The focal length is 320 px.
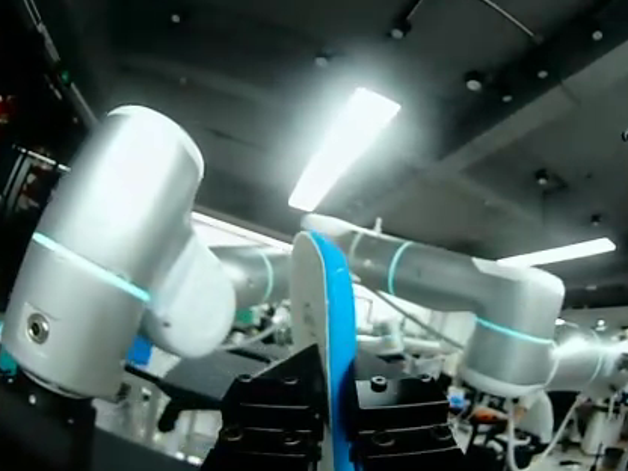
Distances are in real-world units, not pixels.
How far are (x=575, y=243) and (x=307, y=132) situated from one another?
3.04m

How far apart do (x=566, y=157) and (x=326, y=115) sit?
6.550 ft

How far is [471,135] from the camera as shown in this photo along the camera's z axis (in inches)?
76.27

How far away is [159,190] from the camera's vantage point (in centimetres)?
18.3

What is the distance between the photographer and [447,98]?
1.93 meters

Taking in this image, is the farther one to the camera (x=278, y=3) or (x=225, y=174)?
(x=225, y=174)

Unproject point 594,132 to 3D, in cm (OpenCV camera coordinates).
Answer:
(195.4, -73.9, 150.6)

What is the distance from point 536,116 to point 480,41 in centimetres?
55.1

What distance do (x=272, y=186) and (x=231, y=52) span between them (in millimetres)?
1924

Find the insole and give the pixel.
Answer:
[331,394]

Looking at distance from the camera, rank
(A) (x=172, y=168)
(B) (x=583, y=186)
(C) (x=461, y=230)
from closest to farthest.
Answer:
(A) (x=172, y=168), (B) (x=583, y=186), (C) (x=461, y=230)

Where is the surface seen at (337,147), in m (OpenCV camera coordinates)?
(0.158, -0.611, 2.150)

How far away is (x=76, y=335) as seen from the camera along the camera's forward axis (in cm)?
13.9

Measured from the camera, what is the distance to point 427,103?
2.04 m

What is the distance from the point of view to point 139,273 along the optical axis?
17.7 centimetres

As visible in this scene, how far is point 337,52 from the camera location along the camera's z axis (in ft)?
6.13

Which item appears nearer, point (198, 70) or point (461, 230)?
point (198, 70)

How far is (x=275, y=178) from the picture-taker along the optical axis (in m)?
3.61
